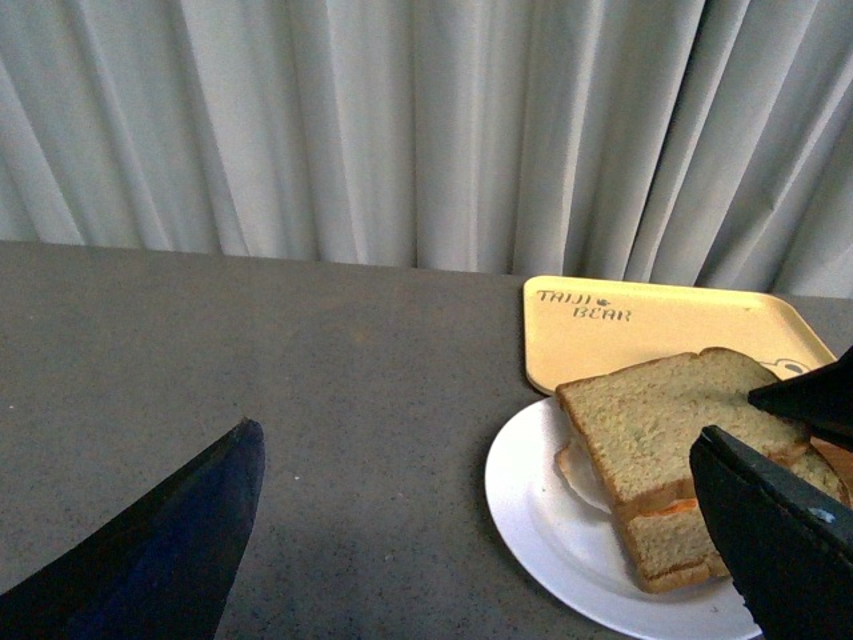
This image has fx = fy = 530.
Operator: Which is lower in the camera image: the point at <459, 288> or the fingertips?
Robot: the fingertips
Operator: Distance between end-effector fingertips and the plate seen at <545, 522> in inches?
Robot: 11.4 inches
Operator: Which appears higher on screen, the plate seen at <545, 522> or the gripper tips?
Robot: the gripper tips
